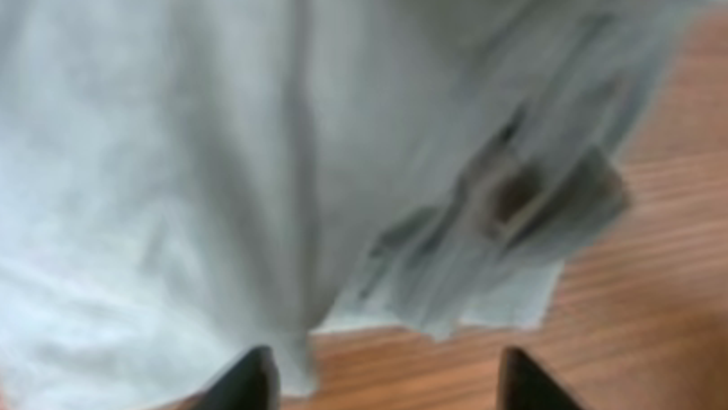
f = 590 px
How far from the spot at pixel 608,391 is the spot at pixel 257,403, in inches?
Around 11.5 inches, point to point.

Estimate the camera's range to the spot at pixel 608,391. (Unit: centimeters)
32.4 centimeters.

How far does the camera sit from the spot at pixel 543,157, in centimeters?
The depth is 23.0 centimeters.

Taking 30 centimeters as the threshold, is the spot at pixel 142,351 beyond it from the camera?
No.

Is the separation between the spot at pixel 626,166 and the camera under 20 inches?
Yes.

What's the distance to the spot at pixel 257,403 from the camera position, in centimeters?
It's roughly 8.5 centimeters from the lens.

